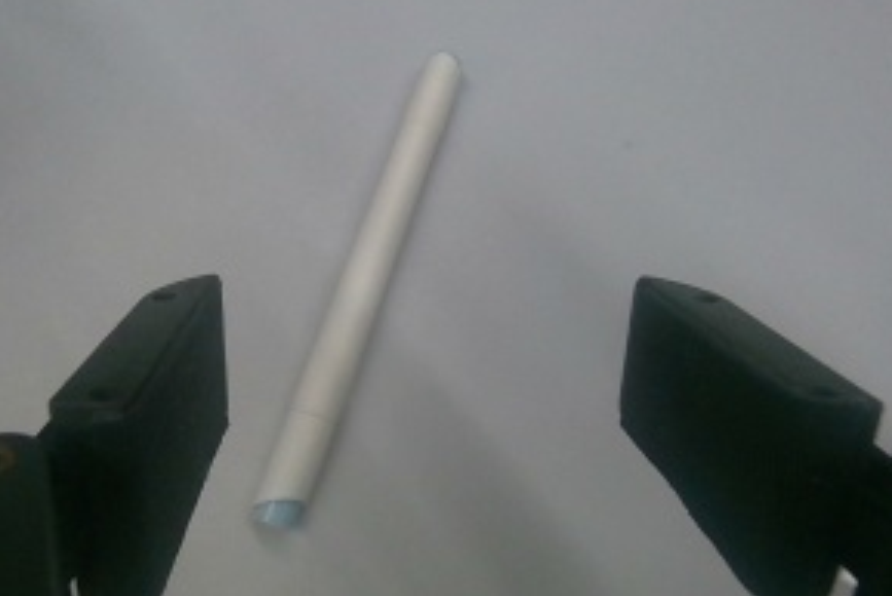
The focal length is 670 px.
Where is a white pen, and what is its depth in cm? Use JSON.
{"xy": [362, 291], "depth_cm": 18.4}
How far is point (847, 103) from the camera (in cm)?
20.9
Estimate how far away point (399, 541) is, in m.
0.170
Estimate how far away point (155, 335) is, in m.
0.081
